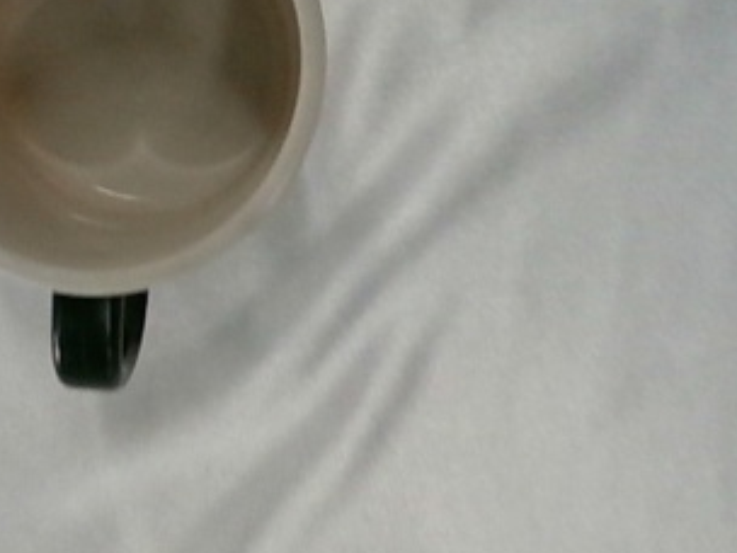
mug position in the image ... column 93, row 42
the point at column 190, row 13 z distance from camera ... 0.253 m
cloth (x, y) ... column 663, row 163
